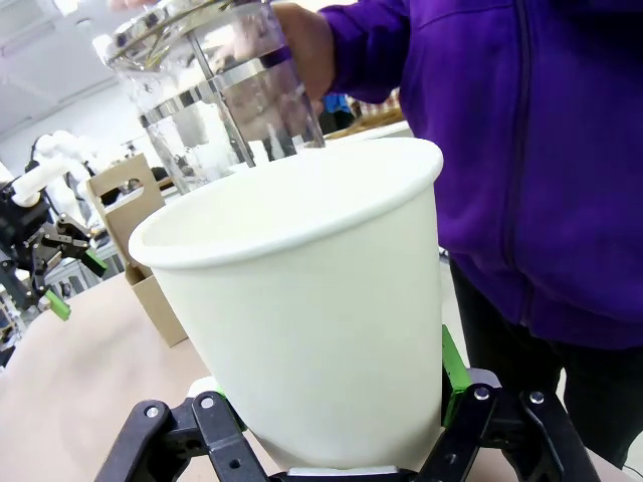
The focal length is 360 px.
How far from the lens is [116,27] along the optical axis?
294.5cm

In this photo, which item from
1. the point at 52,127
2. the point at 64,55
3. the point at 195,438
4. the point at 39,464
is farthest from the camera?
the point at 52,127

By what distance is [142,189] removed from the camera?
44.9 cm

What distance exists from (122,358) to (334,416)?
0.43 meters

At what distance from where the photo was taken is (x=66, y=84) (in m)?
3.93

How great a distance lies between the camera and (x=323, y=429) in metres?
0.09

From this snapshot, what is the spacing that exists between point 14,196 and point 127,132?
19.930ft

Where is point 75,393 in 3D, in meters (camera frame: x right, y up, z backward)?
(-0.306, -0.178, -0.361)

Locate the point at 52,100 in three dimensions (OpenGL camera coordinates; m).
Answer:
(-4.171, 2.319, -4.265)

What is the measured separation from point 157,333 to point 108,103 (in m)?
6.21

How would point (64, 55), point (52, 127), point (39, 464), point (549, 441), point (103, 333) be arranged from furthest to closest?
point (52, 127) > point (64, 55) > point (103, 333) > point (39, 464) > point (549, 441)

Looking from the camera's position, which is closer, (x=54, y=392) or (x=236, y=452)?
(x=236, y=452)

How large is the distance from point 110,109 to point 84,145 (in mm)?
3906

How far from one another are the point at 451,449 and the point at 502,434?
27 mm

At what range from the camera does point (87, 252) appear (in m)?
0.43

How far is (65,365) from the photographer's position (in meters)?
0.43

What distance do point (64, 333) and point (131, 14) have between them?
12.131 feet

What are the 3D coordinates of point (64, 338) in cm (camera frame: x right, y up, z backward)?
(-44.7, -15.4, -51.7)

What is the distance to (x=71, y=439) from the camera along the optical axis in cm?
28.3

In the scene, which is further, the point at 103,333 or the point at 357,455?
the point at 103,333

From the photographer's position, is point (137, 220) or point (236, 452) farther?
point (137, 220)

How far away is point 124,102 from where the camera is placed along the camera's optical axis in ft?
16.91

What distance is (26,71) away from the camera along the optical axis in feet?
8.66
